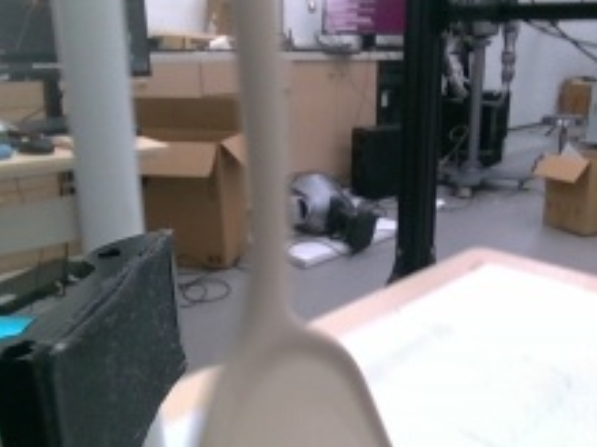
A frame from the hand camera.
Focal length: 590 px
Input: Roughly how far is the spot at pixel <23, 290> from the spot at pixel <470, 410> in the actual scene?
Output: The spot at pixel <23, 290> and the spot at pixel <470, 410> are 2.15 m apart.
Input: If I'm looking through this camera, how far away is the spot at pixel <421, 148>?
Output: From the lens, the spot at pixel <421, 148> is about 1.54 m away.
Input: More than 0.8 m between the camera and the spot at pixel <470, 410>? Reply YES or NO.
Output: NO
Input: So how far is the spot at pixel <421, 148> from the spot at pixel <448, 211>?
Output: The actual distance between the spot at pixel <421, 148> and the spot at pixel <448, 211> is close to 1.81 m.
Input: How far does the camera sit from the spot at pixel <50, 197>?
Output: By my estimate, the spot at pixel <50, 197> is 2.01 m from the camera.
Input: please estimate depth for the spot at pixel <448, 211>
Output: In this image, the depth of the spot at pixel <448, 211> is roughly 3.27 m.
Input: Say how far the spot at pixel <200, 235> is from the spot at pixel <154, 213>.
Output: In the real scene, the spot at pixel <200, 235> and the spot at pixel <154, 213> are separated by 0.21 m, point to point.
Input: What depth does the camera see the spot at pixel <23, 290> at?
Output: The distance between the lens and the spot at pixel <23, 290> is 2.28 m.
